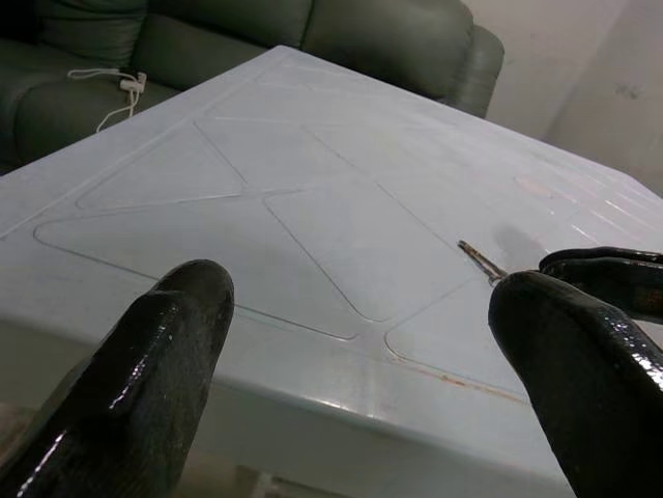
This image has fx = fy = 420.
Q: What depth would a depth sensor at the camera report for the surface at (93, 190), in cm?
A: 20.4
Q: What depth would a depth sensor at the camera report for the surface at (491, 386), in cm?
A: 18.2
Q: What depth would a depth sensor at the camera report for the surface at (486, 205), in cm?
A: 38.8
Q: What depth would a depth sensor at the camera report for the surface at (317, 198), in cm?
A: 28.0
